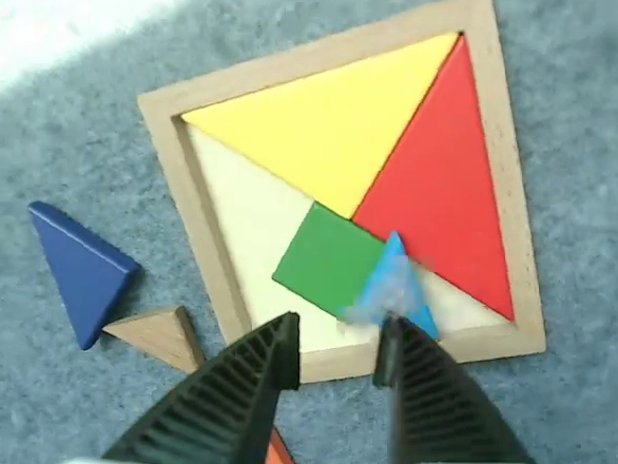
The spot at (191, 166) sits 178 mm from the camera.
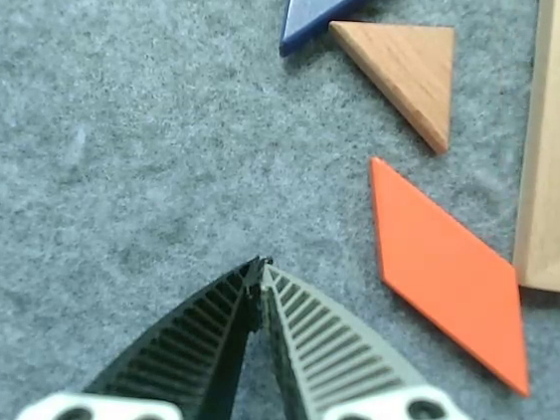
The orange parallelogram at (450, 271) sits 120 mm from the camera.
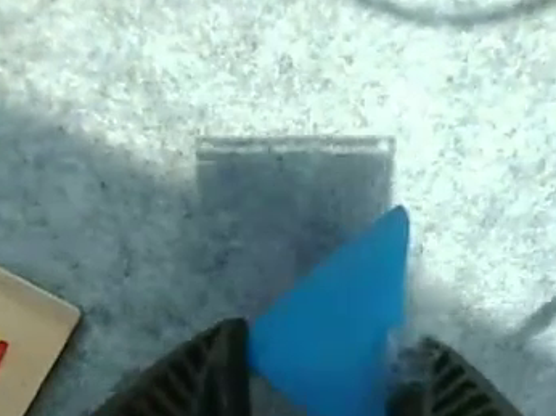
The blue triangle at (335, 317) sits 121 mm from the camera.
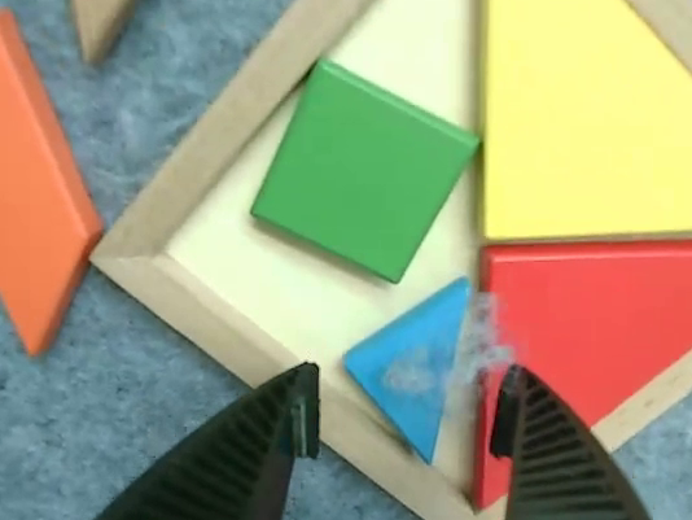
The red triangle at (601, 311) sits 127 mm from the camera.
